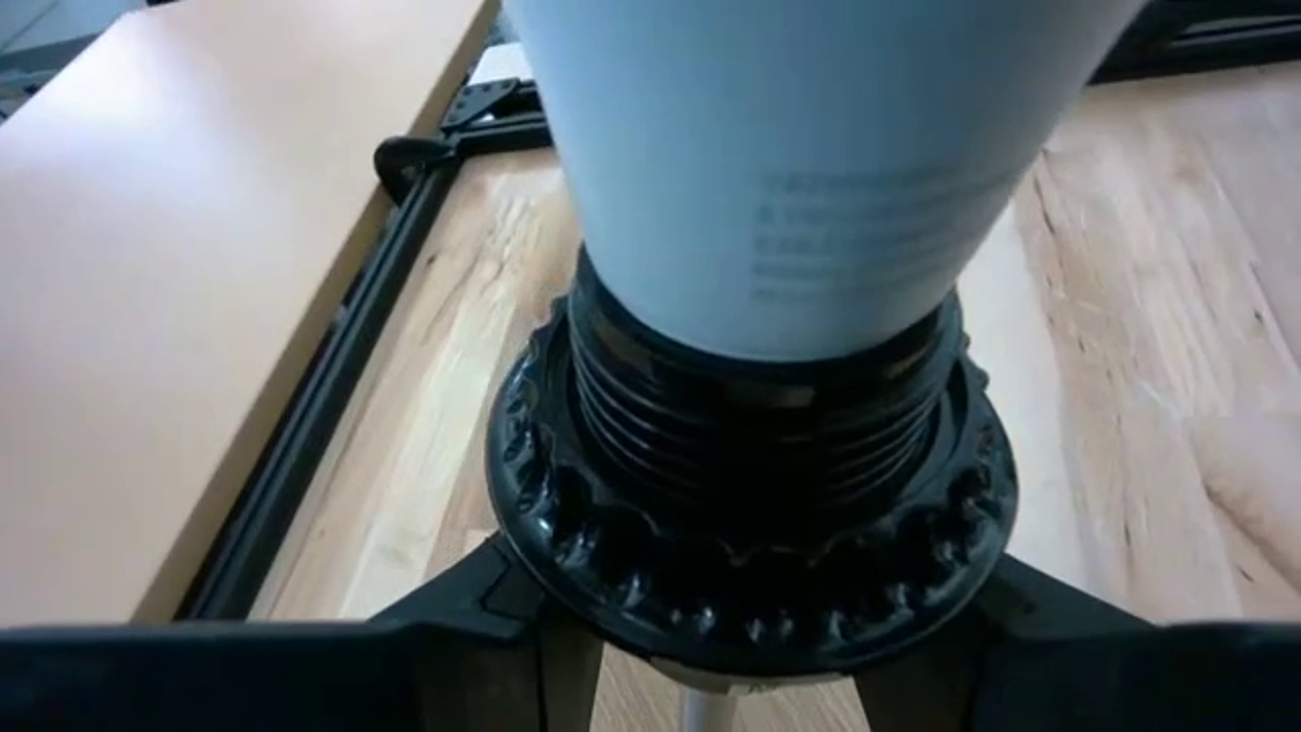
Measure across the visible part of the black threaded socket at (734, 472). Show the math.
Actual size ≈ 6.1 cm
Edge pixels: (488, 444), (1015, 505)
Size in pixels = √((1015 - 488)² + (505 - 444)²) = 531 px
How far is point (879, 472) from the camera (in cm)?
6.5
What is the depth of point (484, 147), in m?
0.57
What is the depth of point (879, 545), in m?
0.07
